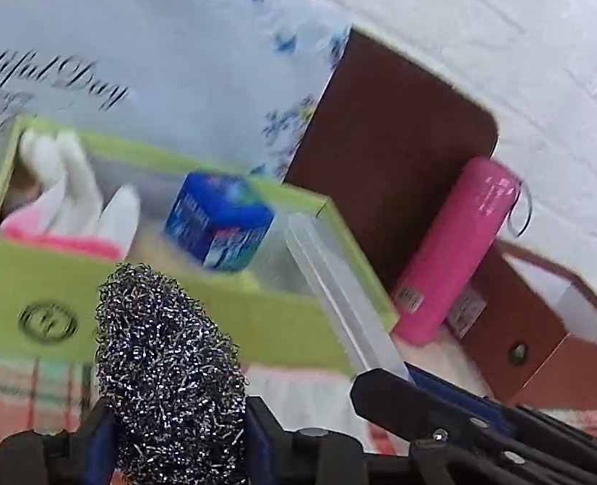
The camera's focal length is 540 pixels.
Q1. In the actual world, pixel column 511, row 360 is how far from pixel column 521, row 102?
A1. 10.8 inches

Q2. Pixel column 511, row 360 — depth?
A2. 20.9 inches

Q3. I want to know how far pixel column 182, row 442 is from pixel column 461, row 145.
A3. 18.5 inches

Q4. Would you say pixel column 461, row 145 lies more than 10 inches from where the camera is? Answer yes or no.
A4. yes

